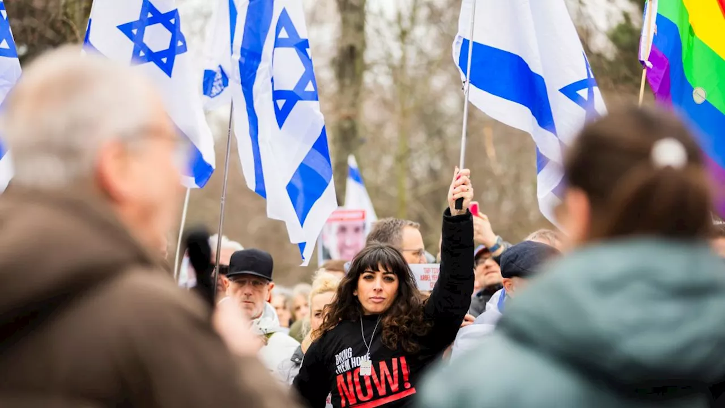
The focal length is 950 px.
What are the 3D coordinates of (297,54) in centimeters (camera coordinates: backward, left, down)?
(-634, 43, -100)

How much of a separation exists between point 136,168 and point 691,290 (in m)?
1.09

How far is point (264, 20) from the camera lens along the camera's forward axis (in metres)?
6.34

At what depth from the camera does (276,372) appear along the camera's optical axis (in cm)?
594

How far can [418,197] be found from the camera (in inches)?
963

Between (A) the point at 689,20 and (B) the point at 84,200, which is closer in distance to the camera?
(B) the point at 84,200

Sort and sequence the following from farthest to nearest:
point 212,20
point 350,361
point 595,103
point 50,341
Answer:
point 212,20 > point 595,103 > point 350,361 > point 50,341

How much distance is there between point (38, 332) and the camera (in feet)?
5.28

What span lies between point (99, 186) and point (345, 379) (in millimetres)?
2919

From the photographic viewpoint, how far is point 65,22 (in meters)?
10.0

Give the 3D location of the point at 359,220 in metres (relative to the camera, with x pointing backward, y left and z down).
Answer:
(-10.60, 0.03, 0.18)

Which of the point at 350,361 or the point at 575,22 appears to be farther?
the point at 575,22

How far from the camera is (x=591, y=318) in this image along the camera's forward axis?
1.77 m

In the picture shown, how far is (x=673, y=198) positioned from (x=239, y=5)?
4.88m

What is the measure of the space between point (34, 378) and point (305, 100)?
4.77 meters

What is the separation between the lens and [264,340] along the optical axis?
19.9 feet

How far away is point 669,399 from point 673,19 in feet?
14.7

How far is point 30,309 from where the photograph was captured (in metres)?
1.59

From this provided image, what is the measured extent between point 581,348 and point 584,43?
492 inches

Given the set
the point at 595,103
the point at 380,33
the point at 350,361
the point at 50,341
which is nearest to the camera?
the point at 50,341

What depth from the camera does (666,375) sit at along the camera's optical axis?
1.78 meters

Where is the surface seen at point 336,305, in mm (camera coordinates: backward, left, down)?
(-4863, 132, 517)

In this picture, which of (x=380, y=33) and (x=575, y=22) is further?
(x=380, y=33)
